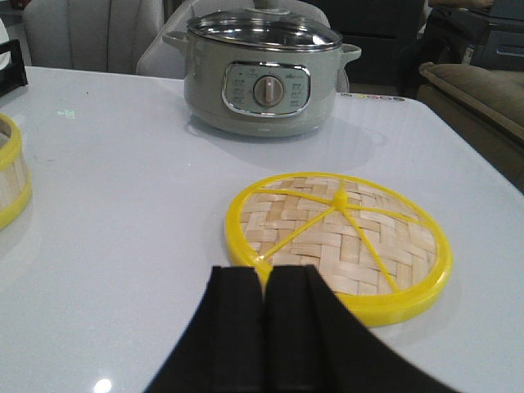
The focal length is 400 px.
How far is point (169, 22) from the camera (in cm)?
92.2
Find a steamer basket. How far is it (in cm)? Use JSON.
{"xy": [15, 176], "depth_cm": 39.7}
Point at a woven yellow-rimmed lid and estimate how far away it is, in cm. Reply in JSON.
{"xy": [377, 249], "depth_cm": 35.7}
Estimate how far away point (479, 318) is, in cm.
34.0
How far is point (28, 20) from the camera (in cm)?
130.1
